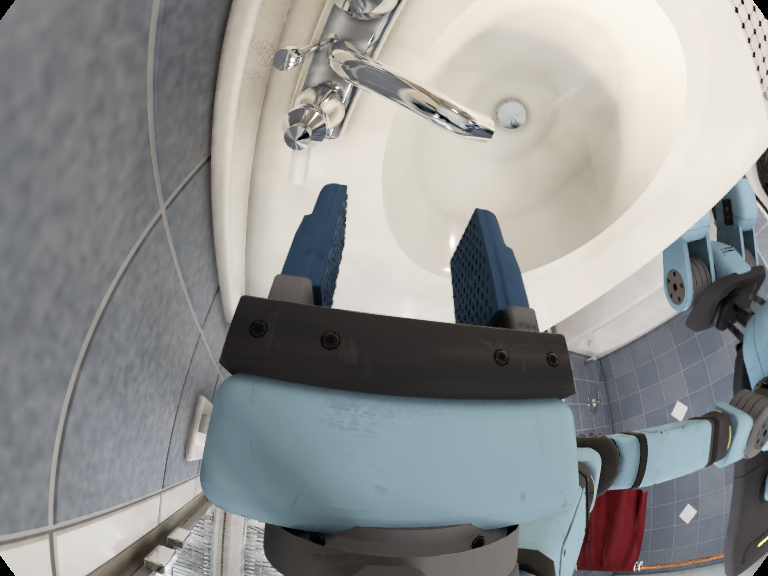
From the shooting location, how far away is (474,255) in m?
0.11

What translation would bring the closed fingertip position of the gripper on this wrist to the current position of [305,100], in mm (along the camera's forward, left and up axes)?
(41, 67, 108)

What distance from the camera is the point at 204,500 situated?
0.39 meters

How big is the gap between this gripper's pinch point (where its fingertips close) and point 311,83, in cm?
15.1

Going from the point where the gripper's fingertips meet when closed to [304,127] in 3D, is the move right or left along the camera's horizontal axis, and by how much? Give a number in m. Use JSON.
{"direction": "left", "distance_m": 0.060}

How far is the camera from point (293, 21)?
138 mm

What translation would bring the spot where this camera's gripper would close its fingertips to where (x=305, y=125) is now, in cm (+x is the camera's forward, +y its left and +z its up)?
(2.7, 6.0, 7.6)

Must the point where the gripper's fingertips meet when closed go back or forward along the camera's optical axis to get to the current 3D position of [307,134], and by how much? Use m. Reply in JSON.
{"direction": "forward", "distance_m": 0.027}

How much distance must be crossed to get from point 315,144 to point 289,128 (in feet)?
0.09

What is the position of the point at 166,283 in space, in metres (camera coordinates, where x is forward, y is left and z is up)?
(0.176, 0.171, 0.004)

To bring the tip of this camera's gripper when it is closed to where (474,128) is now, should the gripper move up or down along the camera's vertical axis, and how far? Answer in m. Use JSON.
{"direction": "up", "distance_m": 0.068}

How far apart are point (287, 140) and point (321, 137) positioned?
2.5 cm

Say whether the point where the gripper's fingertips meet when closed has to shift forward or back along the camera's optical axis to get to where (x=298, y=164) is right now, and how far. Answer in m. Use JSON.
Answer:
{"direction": "forward", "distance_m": 0.055}

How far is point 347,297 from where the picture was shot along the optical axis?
441mm

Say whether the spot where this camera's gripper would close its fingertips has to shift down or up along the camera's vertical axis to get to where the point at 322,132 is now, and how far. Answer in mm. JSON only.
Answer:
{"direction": "up", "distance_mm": 76}

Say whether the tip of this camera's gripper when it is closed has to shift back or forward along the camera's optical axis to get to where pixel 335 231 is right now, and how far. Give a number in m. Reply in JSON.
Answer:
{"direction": "back", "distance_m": 0.032}

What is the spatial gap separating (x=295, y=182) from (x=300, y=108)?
5.7cm

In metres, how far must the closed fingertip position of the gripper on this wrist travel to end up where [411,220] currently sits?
0.24

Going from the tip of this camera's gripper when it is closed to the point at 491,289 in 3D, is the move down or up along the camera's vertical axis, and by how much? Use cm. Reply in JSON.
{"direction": "down", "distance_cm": 2.9}

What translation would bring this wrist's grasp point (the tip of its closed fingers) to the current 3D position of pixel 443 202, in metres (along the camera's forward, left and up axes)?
(0.260, -0.076, 0.095)
